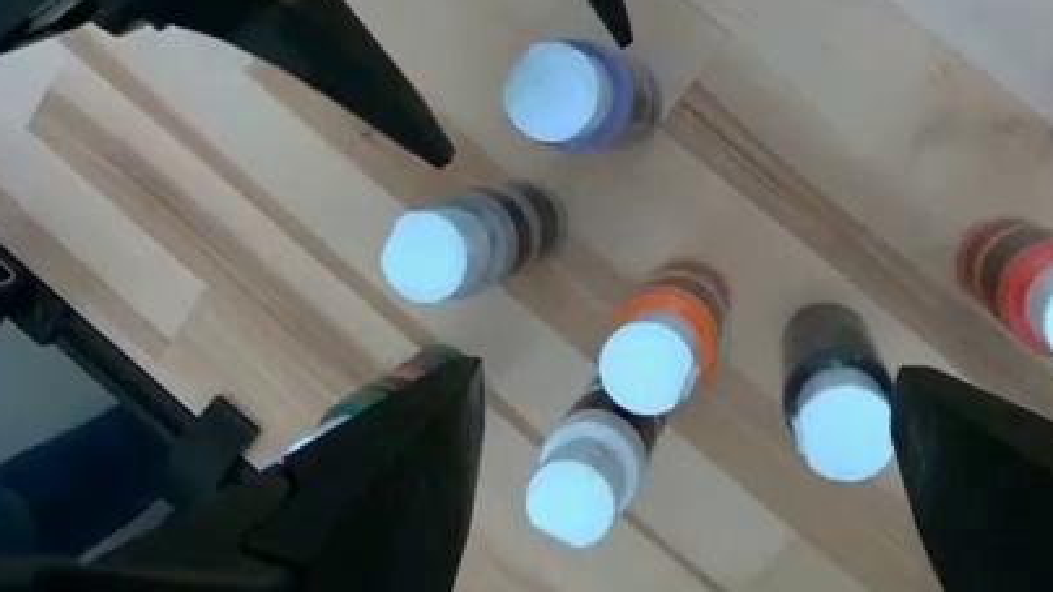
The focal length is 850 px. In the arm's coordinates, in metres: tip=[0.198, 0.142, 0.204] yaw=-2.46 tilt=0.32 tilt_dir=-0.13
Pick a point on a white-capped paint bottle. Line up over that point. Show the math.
White-capped paint bottle: at (465, 238)
Where the gripper would land: (769, 228)
Error right in the image ≈ -0.080 m
Error up in the image ≈ 0.004 m
Image right, in the arm's axes = (cos(yaw), sin(yaw)) = (cos(-2.46), sin(-2.46)) = (-0.777, -0.630)
Image up, in the arm's axes = (-sin(yaw), cos(yaw)) = (0.630, -0.777)
Move = error right × image right + error up × image up = -0.080 × (-0.777, -0.630) + 0.004 × (0.630, -0.777) = (0.065, 0.047) m
Goal = tip + move = (0.198, 0.142) + (0.065, 0.047) = (0.263, 0.189) m
Length of the move = √(0.065² + 0.047²) = 0.080 m
Lined up before the move (within 0.02 m)? 0.080 ≥ 0.02, so no
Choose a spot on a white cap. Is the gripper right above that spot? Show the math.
White cap: at (556, 92)
Where the gripper would land: (769, 228)
Error right in the image ≈ -0.053 m
Error up in the image ≈ 0.046 m
Image right, in the arm's axes = (cos(yaw), sin(yaw)) = (cos(-2.46), sin(-2.46)) = (-0.777, -0.630)
Image up, in the arm's axes = (-sin(yaw), cos(yaw)) = (0.630, -0.777)
Move = error right × image right + error up × image up = -0.053 × (-0.777, -0.630) + 0.046 × (0.630, -0.777) = (0.070, -0.002) m
Goal = tip + move = (0.198, 0.142) + (0.070, -0.002) = (0.268, 0.140) m
Length of the move = √(0.070² + (-0.002)²) = 0.070 m
Lined up (within 0.02 m)? 0.070 ≥ 0.02, so no
